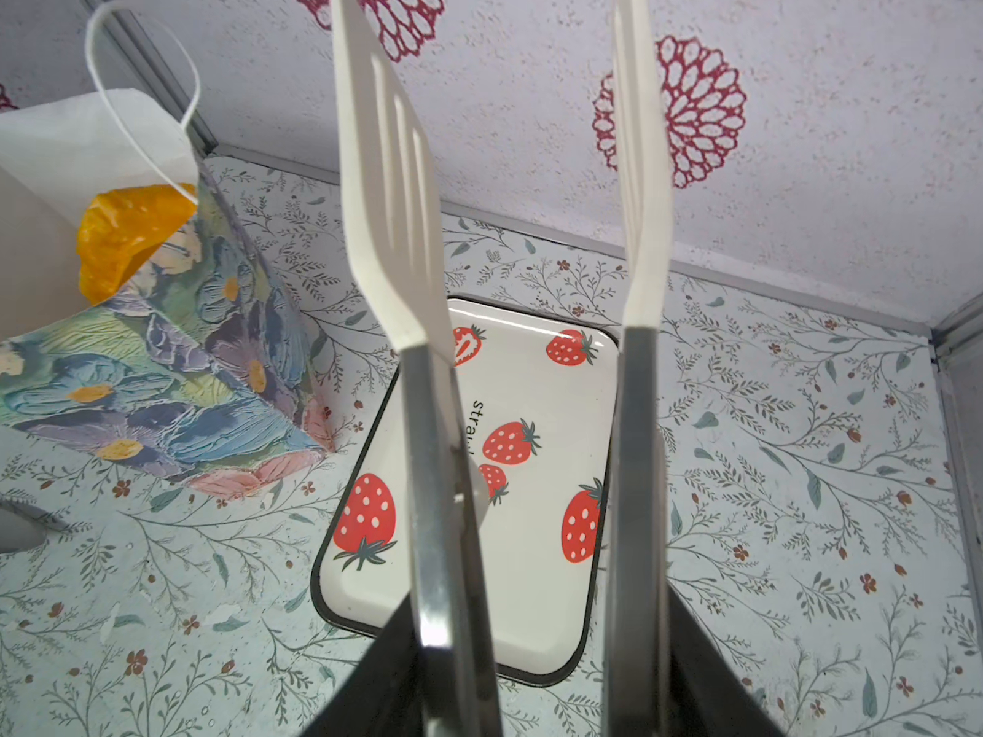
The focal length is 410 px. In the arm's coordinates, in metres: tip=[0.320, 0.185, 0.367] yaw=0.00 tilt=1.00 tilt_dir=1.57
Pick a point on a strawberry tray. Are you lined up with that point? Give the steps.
Strawberry tray: pixel (536, 366)
Going straight down, the gripper lands at: (541, 614)
Gap right in the picture ≈ -0.005 m
Gap up in the picture ≈ 0.249 m
Picture right, in the arm's axes = (cos(yaw), sin(yaw)) = (cos(0.00), sin(0.00)) = (1.000, 0.000)
Picture up, in the arm's axes = (-sin(yaw), cos(yaw)) = (0.000, 1.000)
Move = gap right × picture right + gap up × picture up = -0.005 × (1.000, 0.000) + 0.249 × (0.000, 1.000) = (-0.005, 0.249) m
Target = tip + move = (0.320, 0.185) + (-0.005, 0.249) = (0.315, 0.434) m
Length of the move = √((-0.005)² + 0.249²) = 0.249 m
Lined up (within 0.02 m)? 0.249 ≥ 0.02, so no
